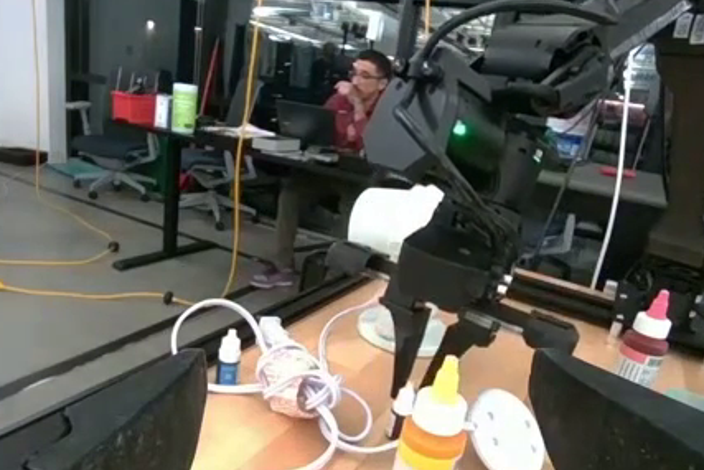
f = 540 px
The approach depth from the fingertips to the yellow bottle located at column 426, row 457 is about 138 millimetres.
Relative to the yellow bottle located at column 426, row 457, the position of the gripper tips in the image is higher.
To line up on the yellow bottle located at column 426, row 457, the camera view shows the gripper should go down.
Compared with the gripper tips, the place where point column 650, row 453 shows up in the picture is lower.
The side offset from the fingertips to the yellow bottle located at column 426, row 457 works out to 43 millimetres right.
